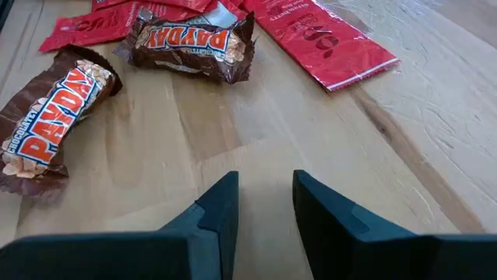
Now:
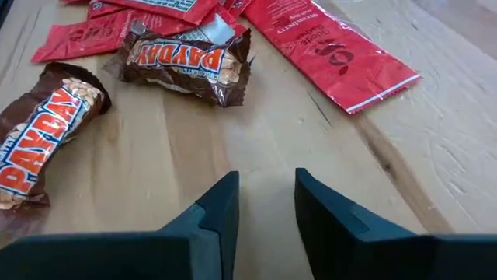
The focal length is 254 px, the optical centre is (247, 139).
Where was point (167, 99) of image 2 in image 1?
[175, 80]
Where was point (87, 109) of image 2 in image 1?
[100, 88]
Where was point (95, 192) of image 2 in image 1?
[111, 164]
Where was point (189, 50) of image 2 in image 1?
[197, 32]
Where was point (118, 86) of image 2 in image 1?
[127, 70]
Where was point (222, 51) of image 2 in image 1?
[228, 32]
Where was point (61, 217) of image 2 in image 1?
[80, 187]
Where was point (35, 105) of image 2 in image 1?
[54, 82]
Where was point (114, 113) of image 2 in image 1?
[124, 94]
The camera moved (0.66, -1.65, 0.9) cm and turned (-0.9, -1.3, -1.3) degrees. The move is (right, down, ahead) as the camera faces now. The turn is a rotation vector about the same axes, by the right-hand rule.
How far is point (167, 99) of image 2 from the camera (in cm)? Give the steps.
In image 1: (175, 80)
Lens distortion: small
With the camera's turn undone = (175, 80) rotated by (0.9, 1.3, 1.3) degrees = (182, 75)
Parallax in y = 75 - 99 = -24 px
Pixels from centre = 75 - 139 = -64 px
Depth = (focal length × move down - pixels from centre × move ahead) / parallax = (254 × (-1.65) - (-64) × 0.9) / (-24) = (-419.1 - (-57.6)) / (-24) = -361.5 / (-24) = 15.1 cm
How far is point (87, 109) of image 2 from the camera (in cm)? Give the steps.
In image 1: (100, 88)
Lens distortion: small
With the camera's turn undone = (100, 88) rotated by (0.9, 1.3, 1.3) degrees = (108, 81)
Parallax in y = 81 - 109 = -28 px
Pixels from centre = 81 - 139 = -58 px
Depth = (focal length × move down - pixels from centre × move ahead) / parallax = (254 × (-1.65) - (-58) × 0.9) / (-28) = (-419.1 - (-52.2)) / (-28) = -366.9 / (-28) = 13.1 cm
